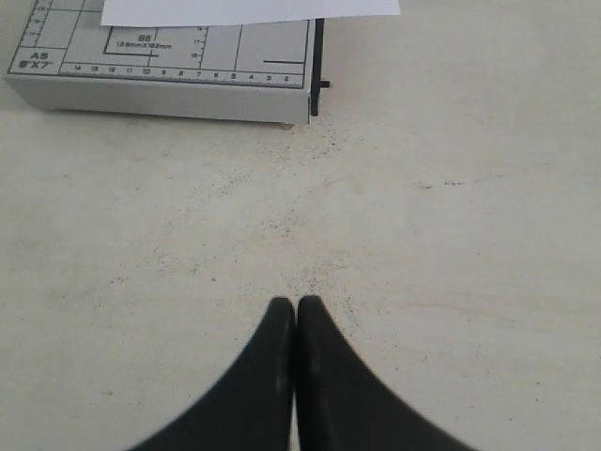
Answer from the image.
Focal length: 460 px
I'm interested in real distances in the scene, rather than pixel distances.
The direct distance between the spot at (282, 321) and the spot at (543, 122) works out to 26 cm.
From the camera's viewpoint, the closer of the spot at (543, 122) and the spot at (362, 433) is the spot at (362, 433).
Of the spot at (188, 120) and the spot at (282, 321), the one nearer the lens is the spot at (282, 321).
